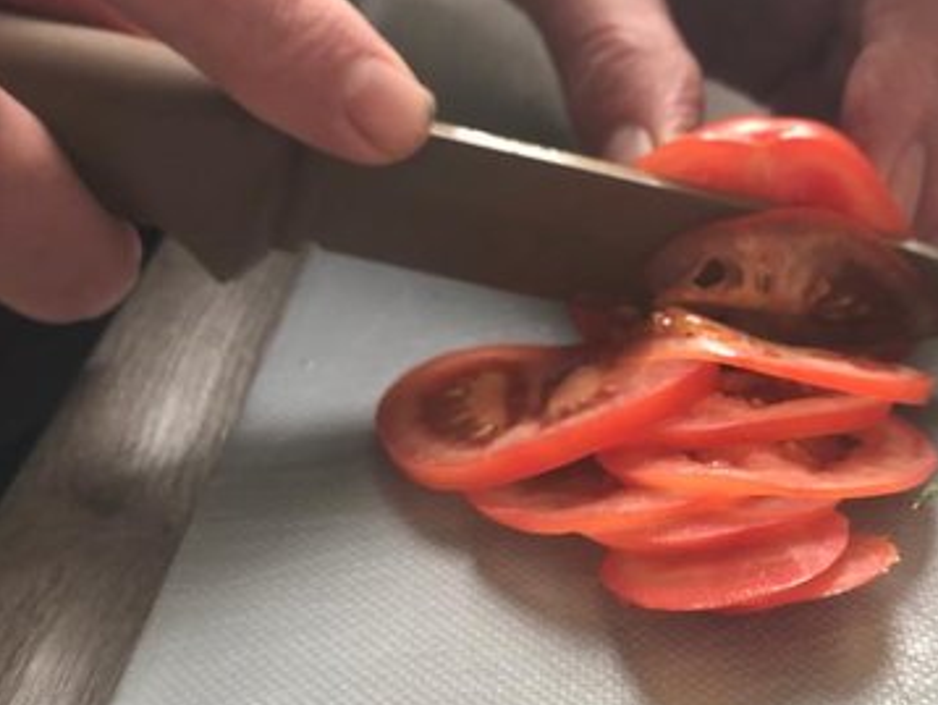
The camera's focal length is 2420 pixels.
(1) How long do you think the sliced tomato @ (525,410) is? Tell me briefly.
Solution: Estimated 5.8 cm.
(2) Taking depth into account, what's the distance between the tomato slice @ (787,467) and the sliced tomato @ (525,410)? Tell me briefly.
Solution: Looks like 5.4 cm.
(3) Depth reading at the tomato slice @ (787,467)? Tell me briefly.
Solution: Its depth is about 39.4 cm.
